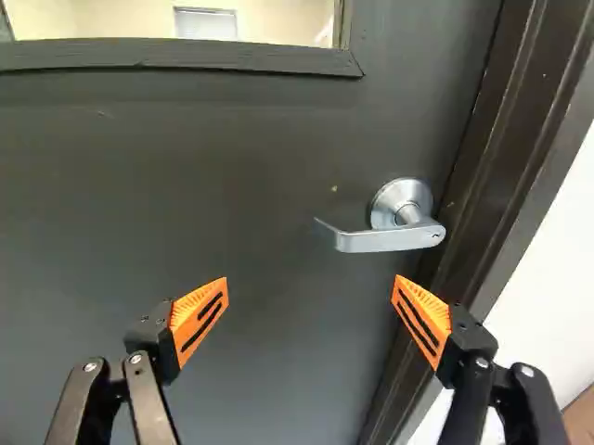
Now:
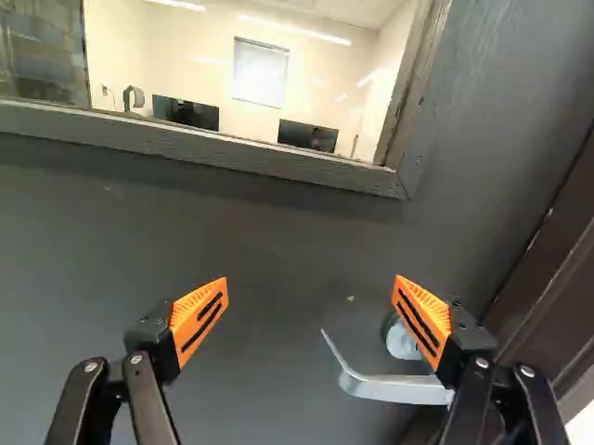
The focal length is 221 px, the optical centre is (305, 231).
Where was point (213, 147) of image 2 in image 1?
[188, 48]
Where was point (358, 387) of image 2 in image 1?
[351, 242]
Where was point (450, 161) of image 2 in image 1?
[393, 35]
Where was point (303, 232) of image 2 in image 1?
[282, 126]
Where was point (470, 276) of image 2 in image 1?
[429, 148]
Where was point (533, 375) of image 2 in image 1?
on the gripper
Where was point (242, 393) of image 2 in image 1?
[260, 297]
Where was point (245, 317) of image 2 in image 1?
[248, 221]
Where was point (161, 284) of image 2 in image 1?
[168, 200]
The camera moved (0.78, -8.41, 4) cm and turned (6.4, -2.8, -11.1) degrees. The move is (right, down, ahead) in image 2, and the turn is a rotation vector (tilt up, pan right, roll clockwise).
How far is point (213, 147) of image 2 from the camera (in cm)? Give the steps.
In image 1: (188, 48)
Lens distortion: small
Without the rotation = (188, 48) rotated by (-6.4, 2.8, 11.1) degrees = (241, 74)
Disparity in y = 74 − 147 = -73 px
Pixels from centre = 74 − 231 = -157 px
Depth = (focal length × move down − pixels from centre × move ahead) / disparity = (221 × (-8.41) − (-157) × 4) / (-73) = (-1858.61 − (-628)) / (-73) = -1230.61 / (-73) = 16.9 cm
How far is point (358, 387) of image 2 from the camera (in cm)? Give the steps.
In image 1: (351, 242)
Lens distortion: small
Without the rotation = (351, 242) rotated by (-6.4, 2.8, 11.1) degrees = (358, 277)
Disparity in y = 277 − 387 = -110 px
Pixels from centre = 277 − 231 = 46 px
Depth = (focal length × move down − pixels from centre × move ahead) / disparity = (221 × (-8.41) − 46 × 4) / (-110) = (-1858.61 − 184) / (-110) = -2042.61 / (-110) = 18.6 cm
